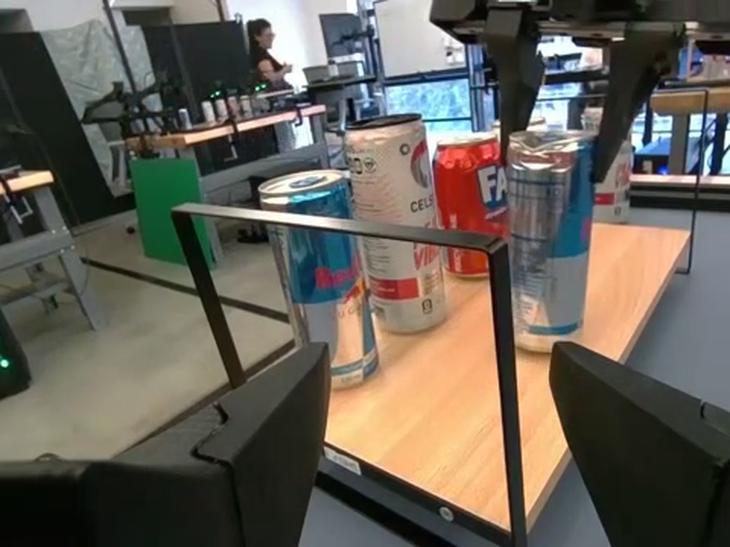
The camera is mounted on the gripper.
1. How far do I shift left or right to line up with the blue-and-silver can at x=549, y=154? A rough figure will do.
Right by 8 cm
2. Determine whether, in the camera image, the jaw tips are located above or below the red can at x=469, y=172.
Below
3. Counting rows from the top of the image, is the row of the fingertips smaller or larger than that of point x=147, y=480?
Smaller
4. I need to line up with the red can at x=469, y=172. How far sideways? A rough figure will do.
Right by 5 cm
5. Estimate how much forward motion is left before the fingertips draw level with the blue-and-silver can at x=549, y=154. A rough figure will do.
19 cm
